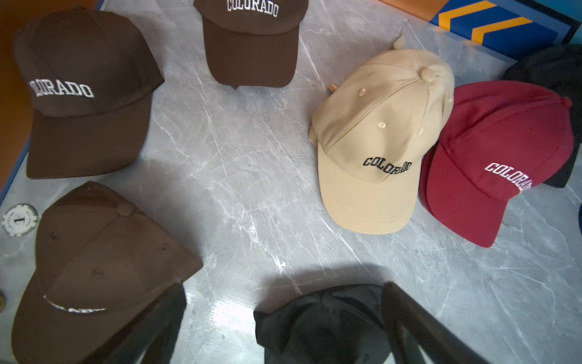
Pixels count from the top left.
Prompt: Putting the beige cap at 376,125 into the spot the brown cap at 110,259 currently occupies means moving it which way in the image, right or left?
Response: Left

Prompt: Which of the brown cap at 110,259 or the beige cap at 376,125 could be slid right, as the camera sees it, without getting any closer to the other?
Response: The beige cap

